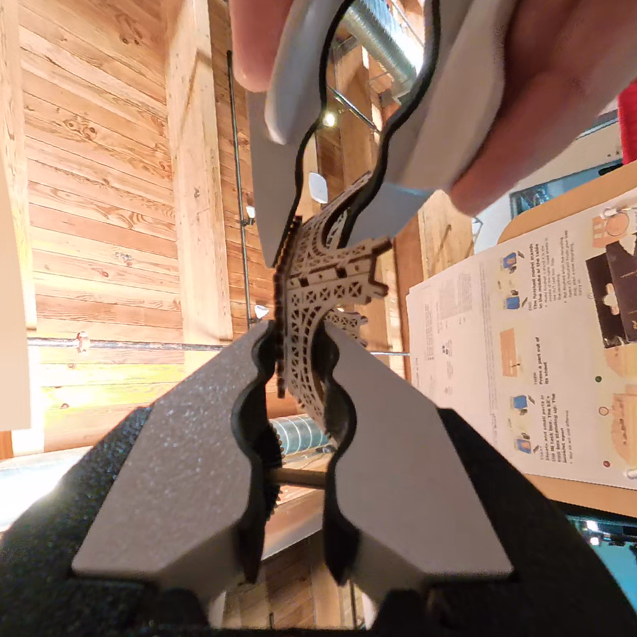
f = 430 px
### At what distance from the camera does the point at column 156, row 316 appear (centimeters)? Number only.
294.8

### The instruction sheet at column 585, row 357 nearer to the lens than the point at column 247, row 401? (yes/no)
no

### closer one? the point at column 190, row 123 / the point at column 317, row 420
point at column 317, row 420

